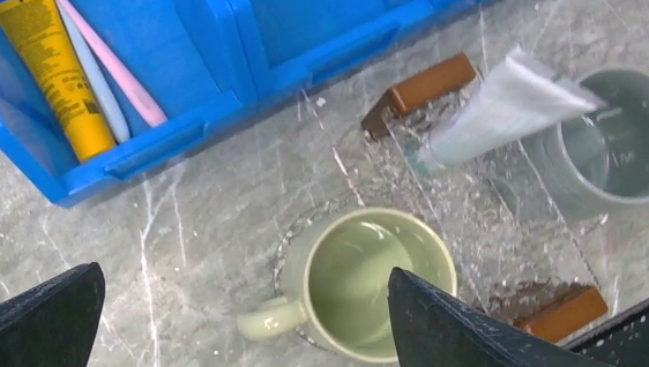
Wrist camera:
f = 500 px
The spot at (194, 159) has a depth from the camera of 0.377 m.
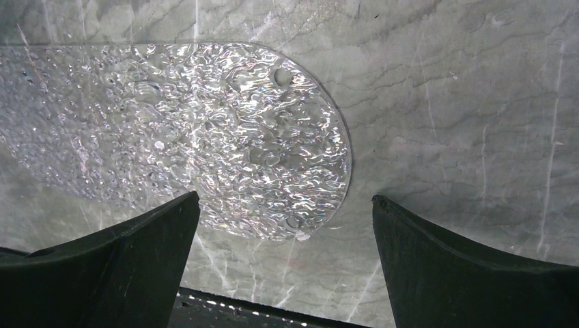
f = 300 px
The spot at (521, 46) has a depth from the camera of 0.104 m.
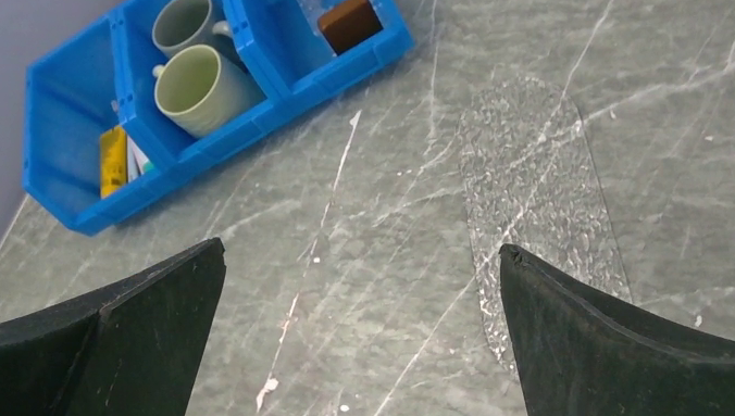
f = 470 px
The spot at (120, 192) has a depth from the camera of 0.551 m.
